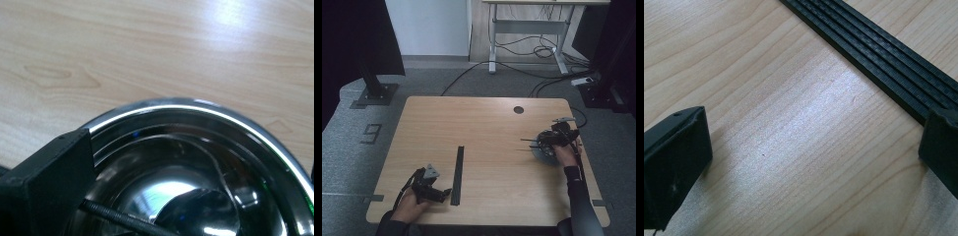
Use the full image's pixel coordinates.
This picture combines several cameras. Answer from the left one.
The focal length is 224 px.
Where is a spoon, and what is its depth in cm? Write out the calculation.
Position in the image: (201, 215)
Edge pixels: (168, 203), (237, 226)
Span in pixels = sqrt((237 - 168)^2 + (226 - 203)^2) = 73 px
Actual span ≈ 4.0 cm
Distance = focal length * actual span / span in pixels = 224 * 4.0 / 73 = 12.3 cm
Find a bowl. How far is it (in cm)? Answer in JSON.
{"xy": [171, 109], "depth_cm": 11.6}
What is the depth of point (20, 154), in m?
0.144
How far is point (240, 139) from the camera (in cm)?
12.0
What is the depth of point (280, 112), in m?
0.185
